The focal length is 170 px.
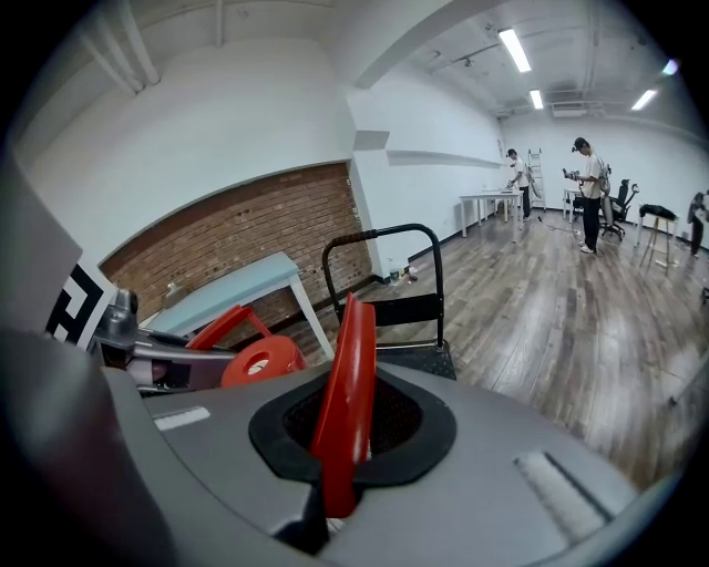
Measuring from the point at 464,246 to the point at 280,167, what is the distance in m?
2.61

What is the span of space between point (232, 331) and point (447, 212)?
3363mm

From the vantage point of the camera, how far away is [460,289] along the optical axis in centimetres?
144.1

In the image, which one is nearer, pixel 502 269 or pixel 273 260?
pixel 273 260

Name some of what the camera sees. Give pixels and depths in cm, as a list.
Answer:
- cap (260, 360): 13.6 cm

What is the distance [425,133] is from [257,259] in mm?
2702

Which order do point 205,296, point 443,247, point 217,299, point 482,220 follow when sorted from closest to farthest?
point 217,299 < point 205,296 < point 443,247 < point 482,220

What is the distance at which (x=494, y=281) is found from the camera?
137.2cm

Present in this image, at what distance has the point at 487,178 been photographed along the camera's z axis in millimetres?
3076

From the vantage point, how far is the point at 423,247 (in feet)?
7.75

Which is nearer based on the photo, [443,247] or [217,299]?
[217,299]

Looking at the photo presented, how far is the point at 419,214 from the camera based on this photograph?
216.0 cm

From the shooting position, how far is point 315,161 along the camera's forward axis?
1239mm

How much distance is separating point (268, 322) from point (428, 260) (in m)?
2.09

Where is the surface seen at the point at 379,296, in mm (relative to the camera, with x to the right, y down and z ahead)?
(227, 154, 1721)

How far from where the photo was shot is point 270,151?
1.04m

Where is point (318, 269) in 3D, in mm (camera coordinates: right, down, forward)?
(-399, -121, 1658)

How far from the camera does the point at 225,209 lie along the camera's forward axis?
42.97 inches
